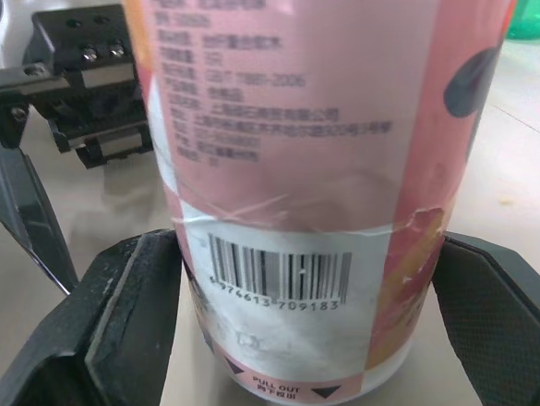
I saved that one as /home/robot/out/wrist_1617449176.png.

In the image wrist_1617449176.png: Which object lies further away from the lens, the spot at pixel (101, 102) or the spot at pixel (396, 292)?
The spot at pixel (101, 102).

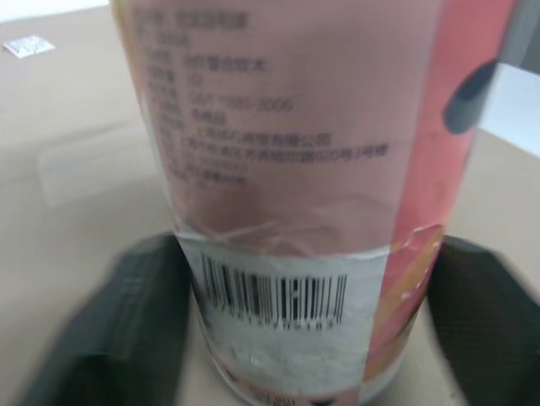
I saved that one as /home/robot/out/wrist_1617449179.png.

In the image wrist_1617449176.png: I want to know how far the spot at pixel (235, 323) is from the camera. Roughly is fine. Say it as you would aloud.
Three inches.

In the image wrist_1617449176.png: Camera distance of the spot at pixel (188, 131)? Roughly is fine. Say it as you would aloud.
Two inches.

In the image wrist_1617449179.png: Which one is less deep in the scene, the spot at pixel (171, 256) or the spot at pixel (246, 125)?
The spot at pixel (246, 125).

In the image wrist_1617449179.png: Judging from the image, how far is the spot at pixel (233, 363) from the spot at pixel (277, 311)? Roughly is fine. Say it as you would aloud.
One inch.

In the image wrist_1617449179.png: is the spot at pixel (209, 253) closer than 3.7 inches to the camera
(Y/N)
Y.

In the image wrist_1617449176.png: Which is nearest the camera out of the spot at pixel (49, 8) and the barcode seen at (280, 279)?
The barcode seen at (280, 279).

